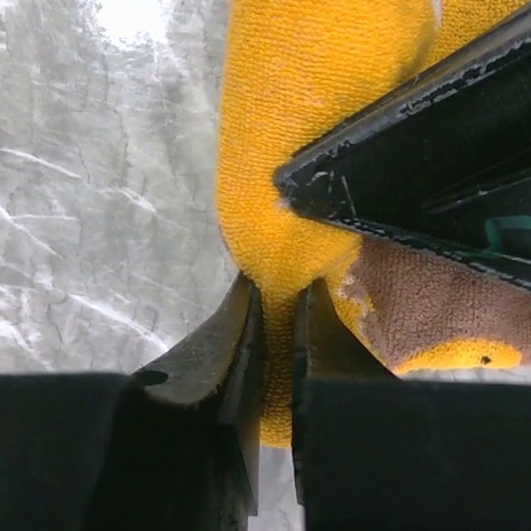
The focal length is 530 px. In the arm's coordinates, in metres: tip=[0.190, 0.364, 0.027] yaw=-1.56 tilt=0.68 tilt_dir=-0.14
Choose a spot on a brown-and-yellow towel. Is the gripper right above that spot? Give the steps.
Brown-and-yellow towel: at (339, 15)
Where the gripper would land: (278, 262)
Error right in the image: about 0.013 m
Error up in the image: about 0.068 m
Image right, in the arm's axes = (cos(yaw), sin(yaw)) = (cos(-1.56), sin(-1.56)) = (0.011, -1.000)
Image up, in the arm's axes = (-sin(yaw), cos(yaw)) = (1.000, 0.011)
Move = error right * image right + error up * image up = 0.013 * (0.011, -1.000) + 0.068 * (1.000, 0.011) = (0.068, -0.012) m
New position = tip + move = (0.190, 0.364) + (0.068, -0.012) = (0.258, 0.352) m
Length of the move = sqrt(0.068^2 + (-0.012)^2) = 0.069 m
Lined up (within 0.02 m)? 0.069 >= 0.02, so no
